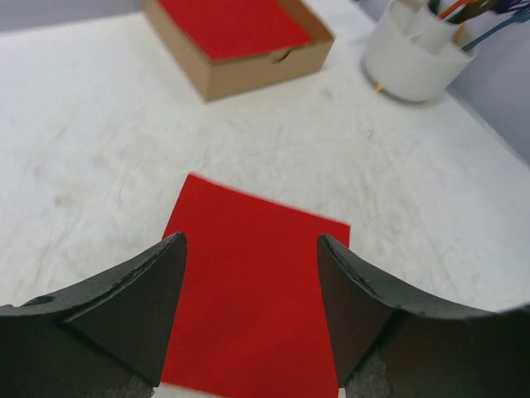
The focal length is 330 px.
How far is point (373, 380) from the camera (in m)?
0.076
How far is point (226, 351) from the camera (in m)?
0.291
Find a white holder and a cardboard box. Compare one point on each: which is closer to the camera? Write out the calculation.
White holder: pixel (412, 74), depth ≈ 46.7 cm
Cardboard box: pixel (218, 79), depth ≈ 40.1 cm
Compare the depths: 40.1 < 46.7
Closer: cardboard box
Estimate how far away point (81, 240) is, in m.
0.308
